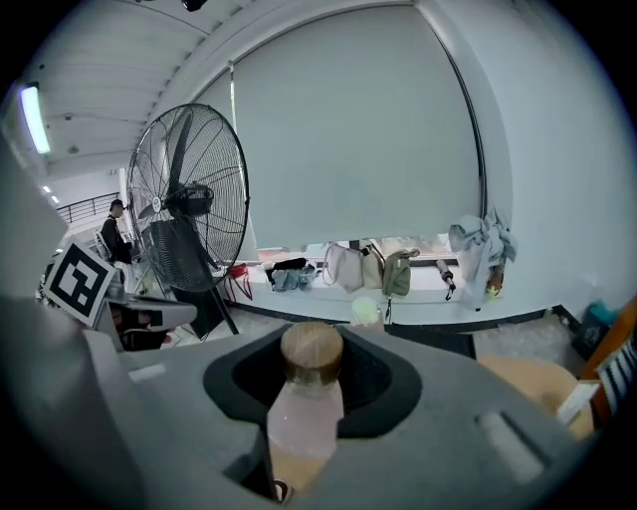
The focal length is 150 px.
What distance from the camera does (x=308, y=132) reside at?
841 millimetres

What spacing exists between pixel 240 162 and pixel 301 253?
1.171 m

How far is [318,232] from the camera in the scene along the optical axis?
1.058m

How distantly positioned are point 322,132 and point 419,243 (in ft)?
3.400

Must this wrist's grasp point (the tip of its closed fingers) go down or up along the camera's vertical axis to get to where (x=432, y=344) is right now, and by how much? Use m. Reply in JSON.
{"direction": "down", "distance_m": 0.189}

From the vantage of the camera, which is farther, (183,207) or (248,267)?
(248,267)

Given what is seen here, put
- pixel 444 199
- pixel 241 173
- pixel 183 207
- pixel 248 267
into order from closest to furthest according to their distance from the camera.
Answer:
1. pixel 241 173
2. pixel 183 207
3. pixel 444 199
4. pixel 248 267

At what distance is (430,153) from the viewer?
66.2 cm

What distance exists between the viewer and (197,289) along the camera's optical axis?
0.506m

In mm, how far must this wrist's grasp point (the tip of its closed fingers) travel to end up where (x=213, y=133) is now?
610

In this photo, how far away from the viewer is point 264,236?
1.218 meters

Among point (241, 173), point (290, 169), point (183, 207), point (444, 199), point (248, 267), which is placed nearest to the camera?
point (241, 173)

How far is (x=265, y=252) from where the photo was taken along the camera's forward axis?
148.9cm

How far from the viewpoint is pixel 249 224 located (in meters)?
1.234

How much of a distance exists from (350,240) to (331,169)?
1.574 feet

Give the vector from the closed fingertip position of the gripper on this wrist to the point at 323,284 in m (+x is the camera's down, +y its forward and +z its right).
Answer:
(0.159, 0.868, 0.063)

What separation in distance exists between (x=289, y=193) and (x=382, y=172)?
636 mm

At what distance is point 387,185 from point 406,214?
21.2 centimetres

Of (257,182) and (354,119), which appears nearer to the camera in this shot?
(354,119)

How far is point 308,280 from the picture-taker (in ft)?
3.157

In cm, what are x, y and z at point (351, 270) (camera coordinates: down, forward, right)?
(10.1, 82.0, 20.3)

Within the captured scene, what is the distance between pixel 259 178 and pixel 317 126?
568mm

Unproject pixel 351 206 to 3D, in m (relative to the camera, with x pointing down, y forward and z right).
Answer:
(-0.292, 0.926, 0.233)

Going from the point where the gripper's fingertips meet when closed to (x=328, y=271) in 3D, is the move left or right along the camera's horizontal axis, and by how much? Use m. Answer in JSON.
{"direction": "right", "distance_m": 0.097}

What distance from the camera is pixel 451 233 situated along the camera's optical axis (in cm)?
70.8

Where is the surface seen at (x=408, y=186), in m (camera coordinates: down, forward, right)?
(-0.392, 0.775, 0.557)

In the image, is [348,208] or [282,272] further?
[282,272]
